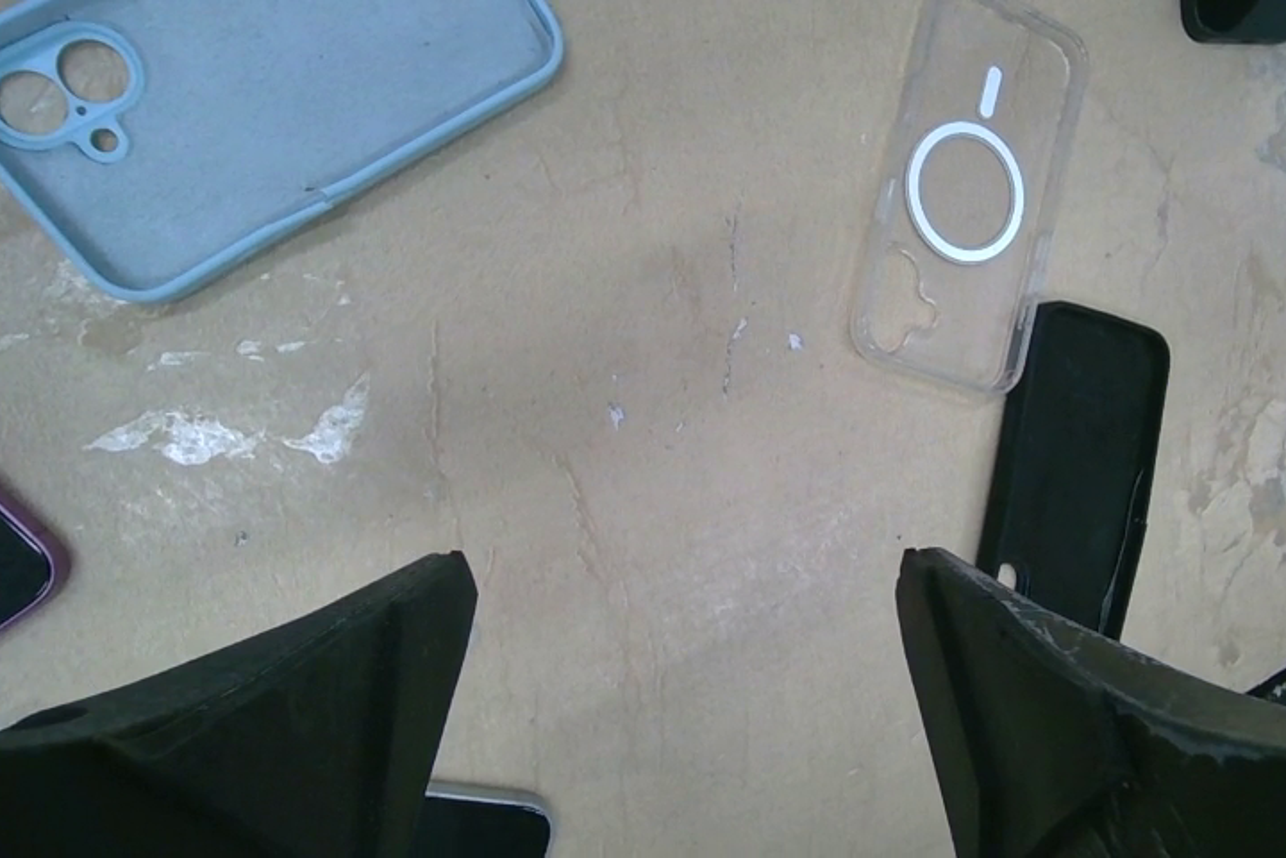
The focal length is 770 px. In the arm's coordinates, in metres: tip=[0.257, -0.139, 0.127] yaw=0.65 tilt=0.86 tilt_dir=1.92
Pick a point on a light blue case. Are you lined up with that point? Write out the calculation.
Light blue case: at (292, 97)
Where the gripper would land if lowered straight down: (590, 502)
Error right in the image: about -0.087 m
Error up in the image: about 0.122 m
Image right, in the arm's axes = (cos(yaw), sin(yaw)) = (cos(0.65), sin(0.65)) = (0.796, 0.605)
Image up, in the arm's axes = (-sin(yaw), cos(yaw)) = (-0.605, 0.796)
Move = error right * image right + error up * image up = -0.087 * (0.796, 0.605) + 0.122 * (-0.605, 0.796) = (-0.143, 0.044) m
Target = tip + move = (0.257, -0.139) + (-0.143, 0.044) = (0.114, -0.095) m
Length of the move = sqrt((-0.143)^2 + 0.044^2) = 0.150 m
Lined up (within 0.02 m)? 0.150 >= 0.02, so no
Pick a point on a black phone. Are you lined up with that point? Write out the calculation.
Black phone: at (477, 821)
Where the gripper would land if lowered straight down: (590, 502)
Error right in the image: about -0.037 m
Error up in the image: about -0.101 m
Image right, in the arm's axes = (cos(yaw), sin(yaw)) = (cos(0.65), sin(0.65)) = (0.796, 0.605)
Image up, in the arm's axes = (-sin(yaw), cos(yaw)) = (-0.605, 0.796)
Move = error right * image right + error up * image up = -0.037 * (0.796, 0.605) + (-0.101) * (-0.605, 0.796) = (0.032, -0.103) m
Target = tip + move = (0.257, -0.139) + (0.032, -0.103) = (0.289, -0.242) m
Length of the move = sqrt(0.032^2 + (-0.103)^2) = 0.108 m
Lined up (within 0.02 m)? 0.108 >= 0.02, so no
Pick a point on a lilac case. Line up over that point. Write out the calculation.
Lilac case: at (24, 522)
Where the gripper would land if lowered straight down: (590, 502)
Error right in the image: about -0.153 m
Error up in the image: about 0.000 m
Image right, in the arm's axes = (cos(yaw), sin(yaw)) = (cos(0.65), sin(0.65)) = (0.796, 0.605)
Image up, in the arm's axes = (-sin(yaw), cos(yaw)) = (-0.605, 0.796)
Move = error right * image right + error up * image up = -0.153 * (0.796, 0.605) + 0.000 * (-0.605, 0.796) = (-0.122, -0.093) m
Target = tip + move = (0.257, -0.139) + (-0.122, -0.093) = (0.135, -0.232) m
Length of the move = sqrt((-0.122)^2 + (-0.093)^2) = 0.153 m
Lined up already (within 0.02 m)? 0.153 >= 0.02, so no
